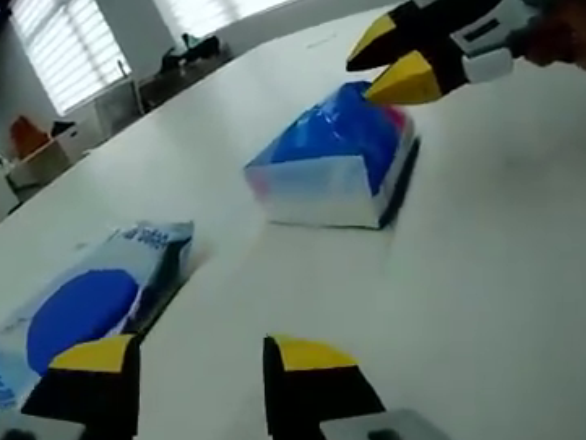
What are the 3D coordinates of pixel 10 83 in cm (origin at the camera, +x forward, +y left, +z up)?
(382.4, 445.5, 214.2)

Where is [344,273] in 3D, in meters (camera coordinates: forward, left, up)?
(0.207, -0.032, -0.033)

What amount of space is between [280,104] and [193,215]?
0.969ft

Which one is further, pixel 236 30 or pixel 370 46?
pixel 236 30

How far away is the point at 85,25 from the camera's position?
2871 millimetres

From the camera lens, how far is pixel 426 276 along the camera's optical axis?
0.182 metres

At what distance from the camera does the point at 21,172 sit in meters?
2.521

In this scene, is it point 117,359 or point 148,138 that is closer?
point 117,359

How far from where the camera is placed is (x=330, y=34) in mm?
1076

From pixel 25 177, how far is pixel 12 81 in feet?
9.366

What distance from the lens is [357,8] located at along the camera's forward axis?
6.583 feet

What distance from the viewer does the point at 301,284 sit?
0.212 metres

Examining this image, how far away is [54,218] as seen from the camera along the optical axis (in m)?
0.504

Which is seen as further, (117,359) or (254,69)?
(254,69)

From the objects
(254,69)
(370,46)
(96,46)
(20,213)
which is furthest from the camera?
(96,46)

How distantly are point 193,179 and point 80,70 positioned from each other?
164.13 inches

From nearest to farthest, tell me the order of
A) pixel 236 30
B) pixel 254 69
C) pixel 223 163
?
pixel 223 163, pixel 254 69, pixel 236 30

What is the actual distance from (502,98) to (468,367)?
0.962ft

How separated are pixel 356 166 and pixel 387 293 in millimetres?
79

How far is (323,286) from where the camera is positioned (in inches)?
8.06

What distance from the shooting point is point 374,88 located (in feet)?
0.639

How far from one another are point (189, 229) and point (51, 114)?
5.240 meters

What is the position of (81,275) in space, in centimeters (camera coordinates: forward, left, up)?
(26.0, 18.1, -5.4)
